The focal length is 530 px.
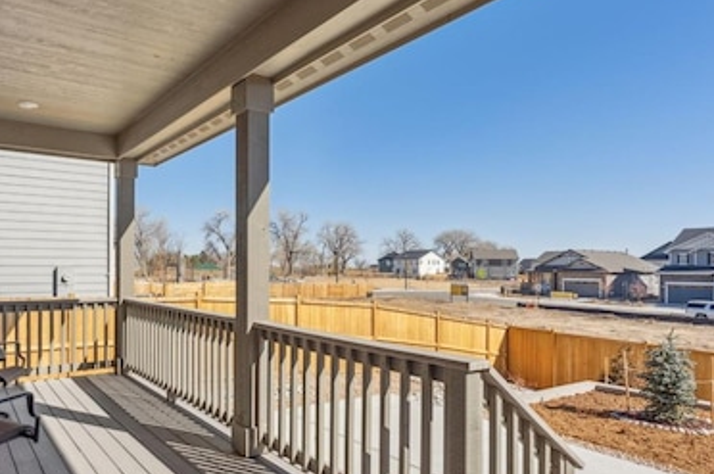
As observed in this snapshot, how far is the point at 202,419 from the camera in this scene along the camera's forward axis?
14.4 feet

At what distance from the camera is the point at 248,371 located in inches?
144

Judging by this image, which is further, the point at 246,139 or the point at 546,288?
the point at 546,288

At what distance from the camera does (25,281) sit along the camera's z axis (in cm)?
763

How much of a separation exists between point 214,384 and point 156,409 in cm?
74

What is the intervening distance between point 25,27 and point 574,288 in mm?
23006

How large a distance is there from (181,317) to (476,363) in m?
3.28

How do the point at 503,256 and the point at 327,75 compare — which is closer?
the point at 327,75

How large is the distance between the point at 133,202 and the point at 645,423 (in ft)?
22.1

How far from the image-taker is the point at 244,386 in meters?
3.63

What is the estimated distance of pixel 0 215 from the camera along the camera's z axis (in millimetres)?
7576

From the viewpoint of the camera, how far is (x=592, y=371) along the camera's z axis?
9551 millimetres

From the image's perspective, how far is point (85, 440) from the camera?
3.62m

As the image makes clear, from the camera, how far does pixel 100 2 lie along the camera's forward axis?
9.91 ft

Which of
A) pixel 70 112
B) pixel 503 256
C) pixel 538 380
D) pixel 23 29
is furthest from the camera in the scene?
pixel 503 256

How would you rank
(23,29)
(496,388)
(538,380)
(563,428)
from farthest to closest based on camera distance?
(538,380) > (563,428) > (23,29) > (496,388)

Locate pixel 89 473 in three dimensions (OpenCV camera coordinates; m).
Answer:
(-1.69, 1.49, 3.05)

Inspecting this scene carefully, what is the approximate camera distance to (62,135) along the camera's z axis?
554 cm

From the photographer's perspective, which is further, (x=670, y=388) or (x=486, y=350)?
(x=486, y=350)

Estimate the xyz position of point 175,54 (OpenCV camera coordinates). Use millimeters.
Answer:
(-1354, -1337, 3827)

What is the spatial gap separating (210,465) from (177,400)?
1648 mm

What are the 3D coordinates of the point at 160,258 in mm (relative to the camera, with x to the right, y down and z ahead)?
(-12025, 1303, 30718)

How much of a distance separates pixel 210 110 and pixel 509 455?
3471 millimetres
